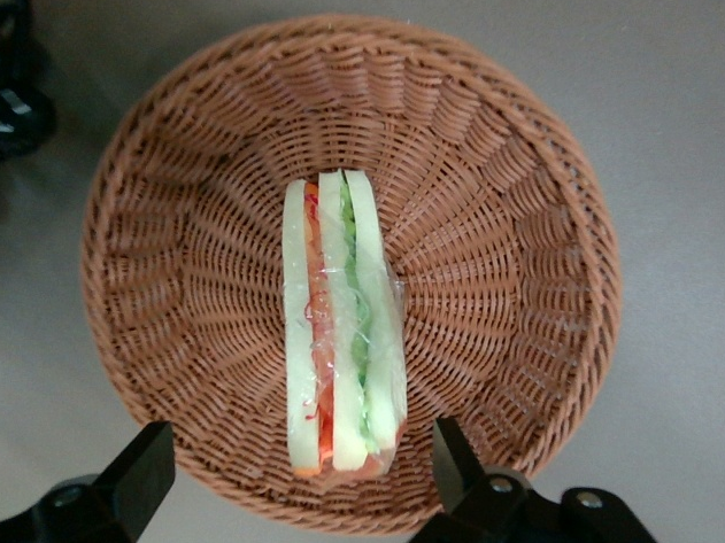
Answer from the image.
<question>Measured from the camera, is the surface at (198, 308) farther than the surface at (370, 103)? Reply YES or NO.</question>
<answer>YES.</answer>
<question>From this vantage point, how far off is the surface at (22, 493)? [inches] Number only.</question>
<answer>14.8</answer>
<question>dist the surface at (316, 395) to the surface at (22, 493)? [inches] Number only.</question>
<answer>14.1</answer>
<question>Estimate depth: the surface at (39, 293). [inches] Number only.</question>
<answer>12.8</answer>
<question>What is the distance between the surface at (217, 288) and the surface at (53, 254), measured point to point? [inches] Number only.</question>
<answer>5.1</answer>
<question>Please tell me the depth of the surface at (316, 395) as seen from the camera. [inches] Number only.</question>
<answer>7.3</answer>
